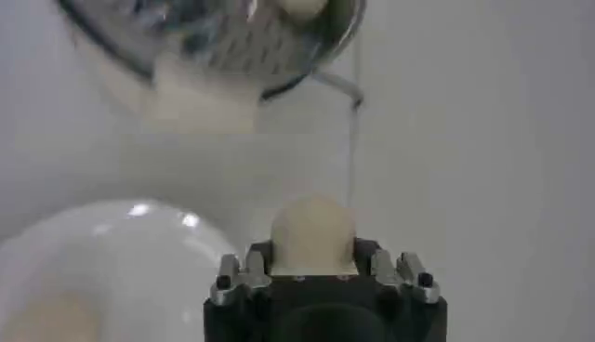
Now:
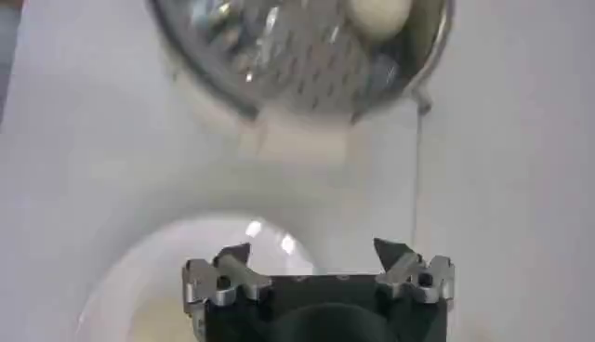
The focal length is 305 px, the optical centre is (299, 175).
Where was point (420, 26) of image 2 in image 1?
out of view
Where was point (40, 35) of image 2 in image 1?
out of view
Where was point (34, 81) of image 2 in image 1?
out of view
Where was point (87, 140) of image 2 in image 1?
out of view
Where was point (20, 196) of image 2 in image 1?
out of view
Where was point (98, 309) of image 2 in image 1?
out of view
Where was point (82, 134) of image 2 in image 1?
out of view
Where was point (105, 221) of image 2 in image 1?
out of view
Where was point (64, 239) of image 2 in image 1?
out of view
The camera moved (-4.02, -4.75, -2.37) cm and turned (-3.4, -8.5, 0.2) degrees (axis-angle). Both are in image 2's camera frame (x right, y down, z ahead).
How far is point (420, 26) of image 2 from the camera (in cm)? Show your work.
Match in image 1: out of view, so can't triangulate
Depth by eye ≈ 33.0 cm
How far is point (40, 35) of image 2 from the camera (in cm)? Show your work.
Match in image 1: out of view, so can't triangulate
Depth by eye ≈ 35.8 cm
